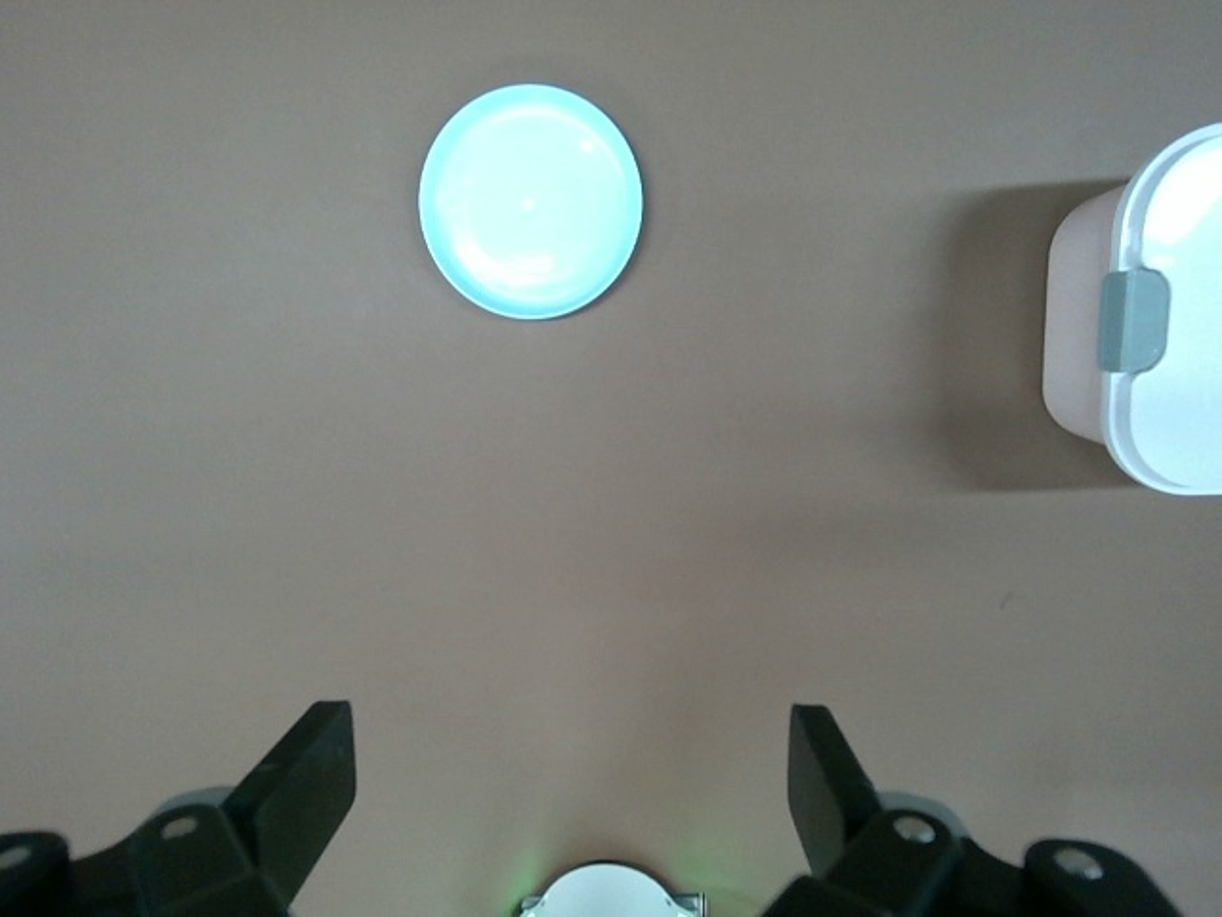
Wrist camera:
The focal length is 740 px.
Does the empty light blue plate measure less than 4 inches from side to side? no
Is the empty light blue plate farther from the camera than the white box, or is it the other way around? empty light blue plate
